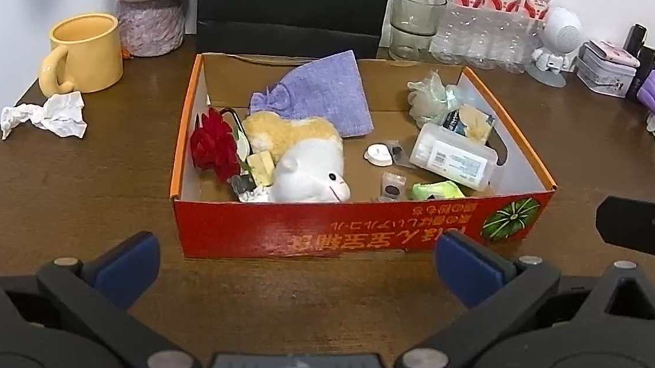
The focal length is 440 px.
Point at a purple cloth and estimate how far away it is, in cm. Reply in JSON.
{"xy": [325, 88], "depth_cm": 48.1}
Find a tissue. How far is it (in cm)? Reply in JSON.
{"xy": [60, 115], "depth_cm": 46.0}
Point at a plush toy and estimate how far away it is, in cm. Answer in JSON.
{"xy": [270, 133], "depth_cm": 40.5}
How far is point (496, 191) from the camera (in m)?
0.437
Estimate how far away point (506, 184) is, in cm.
42.0
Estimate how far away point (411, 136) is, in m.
0.511
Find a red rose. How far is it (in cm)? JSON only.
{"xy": [212, 138], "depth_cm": 36.1}
